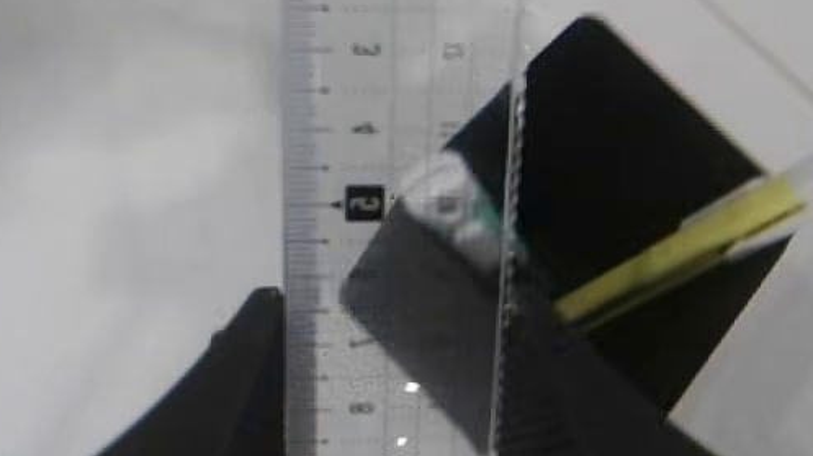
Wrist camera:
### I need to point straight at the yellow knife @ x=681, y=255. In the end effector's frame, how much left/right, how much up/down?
Right 7.6 cm and down 3.8 cm.

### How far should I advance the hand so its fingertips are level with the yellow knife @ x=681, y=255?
7.4 cm.

